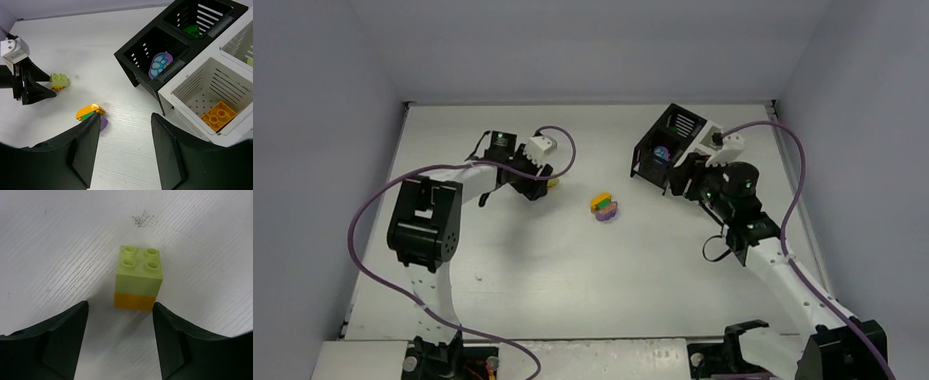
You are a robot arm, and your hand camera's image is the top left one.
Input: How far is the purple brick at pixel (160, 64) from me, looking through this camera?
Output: 290 millimetres
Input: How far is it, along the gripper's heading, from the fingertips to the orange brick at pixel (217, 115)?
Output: 61 millimetres
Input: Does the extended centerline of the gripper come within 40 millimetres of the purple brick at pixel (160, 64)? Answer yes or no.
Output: no
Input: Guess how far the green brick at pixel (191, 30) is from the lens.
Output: 315 millimetres
